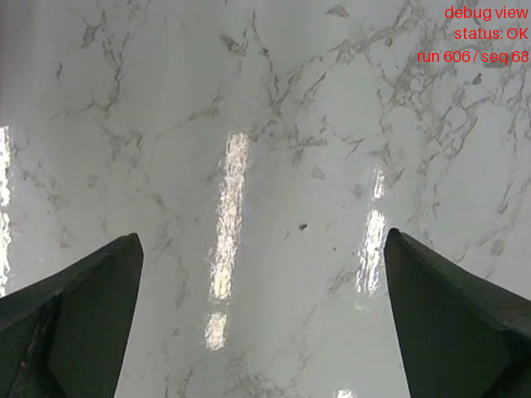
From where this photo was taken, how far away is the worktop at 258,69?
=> 26.1 cm
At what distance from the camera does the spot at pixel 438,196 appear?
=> 32.9 cm
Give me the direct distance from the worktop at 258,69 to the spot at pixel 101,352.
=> 18.2 cm
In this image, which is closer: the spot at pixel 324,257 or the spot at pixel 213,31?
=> the spot at pixel 213,31
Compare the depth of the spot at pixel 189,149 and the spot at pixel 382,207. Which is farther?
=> the spot at pixel 382,207
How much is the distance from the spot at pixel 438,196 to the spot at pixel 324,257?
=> 9.1 cm
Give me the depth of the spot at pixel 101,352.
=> 11.6 cm
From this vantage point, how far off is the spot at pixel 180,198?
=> 26.3 cm
